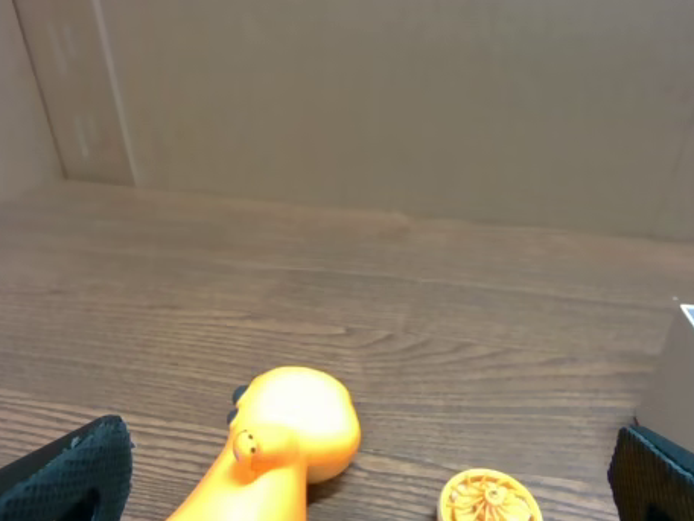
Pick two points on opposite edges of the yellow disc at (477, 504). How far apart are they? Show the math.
Actual size ~ 5.0 cm
Endpoints: (439, 504), (536, 504)
Size in the image = 536 - 439 = 97 px
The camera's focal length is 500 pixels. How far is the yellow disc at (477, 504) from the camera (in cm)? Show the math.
Distance = focal length * actual size / size in the image = 500 * 5.0 / 97 = 25.8 cm
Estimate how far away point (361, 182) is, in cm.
61.0
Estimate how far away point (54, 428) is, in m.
0.307
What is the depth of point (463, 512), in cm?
24.5
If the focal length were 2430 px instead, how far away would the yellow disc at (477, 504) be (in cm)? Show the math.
Distance = focal length * actual size / size in the image = 2430 * 5.0 / 97 = 125.3 cm
